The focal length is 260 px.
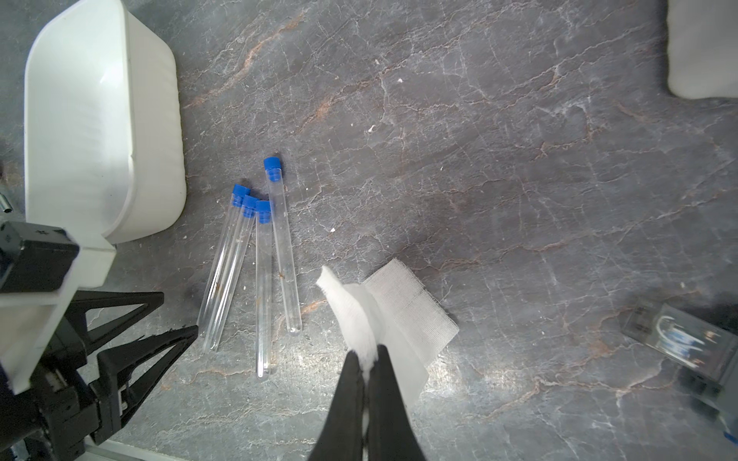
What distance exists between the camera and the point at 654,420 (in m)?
0.169

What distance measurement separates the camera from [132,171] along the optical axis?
234 millimetres

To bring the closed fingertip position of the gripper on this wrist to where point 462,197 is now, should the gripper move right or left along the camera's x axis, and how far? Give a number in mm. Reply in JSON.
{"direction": "right", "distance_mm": 82}

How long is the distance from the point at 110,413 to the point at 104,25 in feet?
1.235

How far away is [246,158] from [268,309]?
0.151m

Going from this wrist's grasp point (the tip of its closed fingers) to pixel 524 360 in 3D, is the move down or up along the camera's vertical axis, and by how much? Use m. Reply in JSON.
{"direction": "down", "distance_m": 0.045}

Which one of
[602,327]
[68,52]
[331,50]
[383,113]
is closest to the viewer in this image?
[602,327]

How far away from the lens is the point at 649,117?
18.1 centimetres

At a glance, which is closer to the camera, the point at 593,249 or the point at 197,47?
the point at 593,249

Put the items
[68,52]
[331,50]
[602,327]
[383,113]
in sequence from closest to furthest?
[602,327] → [383,113] → [331,50] → [68,52]

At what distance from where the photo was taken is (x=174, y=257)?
11.74 inches

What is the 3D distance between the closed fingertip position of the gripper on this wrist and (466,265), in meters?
0.142

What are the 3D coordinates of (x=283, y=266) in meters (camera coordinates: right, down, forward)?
(-0.079, 0.039, 0.256)

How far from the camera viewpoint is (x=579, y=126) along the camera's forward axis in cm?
19.3

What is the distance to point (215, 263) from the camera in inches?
11.06

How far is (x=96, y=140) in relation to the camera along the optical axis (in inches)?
13.16

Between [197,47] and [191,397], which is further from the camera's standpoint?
[197,47]

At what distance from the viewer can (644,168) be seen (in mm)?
180

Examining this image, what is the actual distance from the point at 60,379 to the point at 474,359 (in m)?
0.289

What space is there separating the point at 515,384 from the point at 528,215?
0.390 feet

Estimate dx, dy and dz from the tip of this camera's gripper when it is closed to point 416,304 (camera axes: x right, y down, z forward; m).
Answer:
(0.043, 0.012, 0.118)

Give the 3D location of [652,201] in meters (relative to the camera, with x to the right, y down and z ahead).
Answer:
(0.200, -0.014, 0.178)

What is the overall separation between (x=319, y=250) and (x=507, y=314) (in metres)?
0.165

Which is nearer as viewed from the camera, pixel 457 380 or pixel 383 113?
pixel 457 380

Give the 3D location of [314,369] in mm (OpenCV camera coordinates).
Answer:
(-44, 126, 239)

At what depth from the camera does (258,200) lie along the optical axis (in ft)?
0.857

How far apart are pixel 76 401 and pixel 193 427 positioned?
133 millimetres
